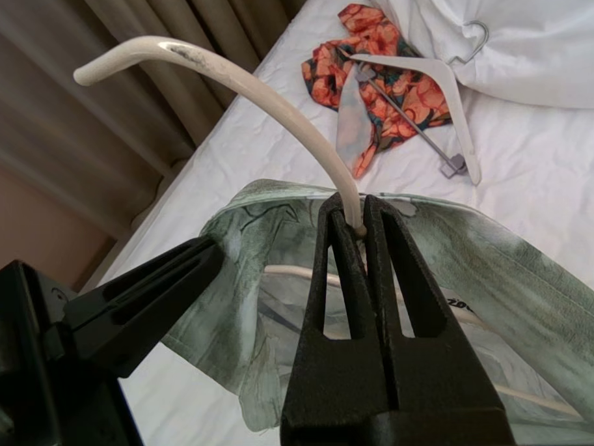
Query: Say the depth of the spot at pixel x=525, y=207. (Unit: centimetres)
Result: 73.3 centimetres
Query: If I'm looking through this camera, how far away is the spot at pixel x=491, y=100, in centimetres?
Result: 86.1 centimetres
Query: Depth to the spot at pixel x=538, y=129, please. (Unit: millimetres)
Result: 794 millimetres
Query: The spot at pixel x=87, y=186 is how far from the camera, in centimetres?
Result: 177.8 centimetres
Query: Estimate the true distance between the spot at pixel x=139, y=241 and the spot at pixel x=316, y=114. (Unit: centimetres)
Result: 50.8 centimetres
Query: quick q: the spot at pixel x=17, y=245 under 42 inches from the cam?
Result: no
